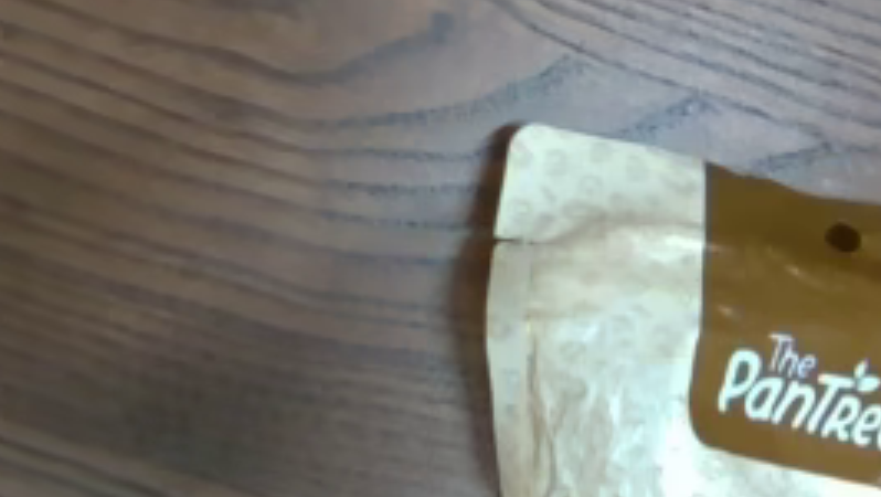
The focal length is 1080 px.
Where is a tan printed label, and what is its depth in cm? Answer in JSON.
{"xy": [846, 306], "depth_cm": 22.9}
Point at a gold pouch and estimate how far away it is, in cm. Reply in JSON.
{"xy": [803, 372], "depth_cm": 22.7}
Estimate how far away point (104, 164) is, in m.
0.250
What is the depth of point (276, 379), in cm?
25.8
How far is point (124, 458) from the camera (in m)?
0.261
